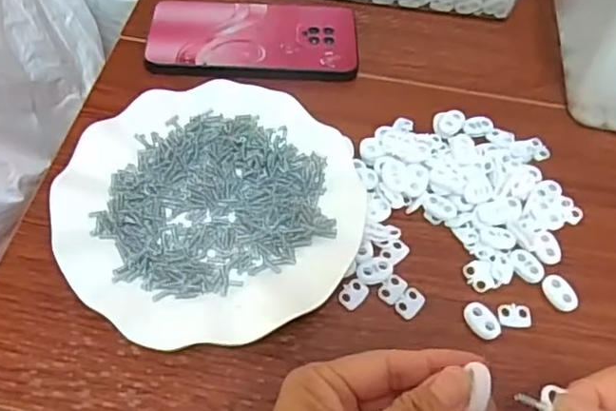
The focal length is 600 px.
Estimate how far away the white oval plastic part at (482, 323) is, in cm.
34.6
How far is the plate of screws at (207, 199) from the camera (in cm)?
37.8
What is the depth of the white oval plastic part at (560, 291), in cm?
35.8
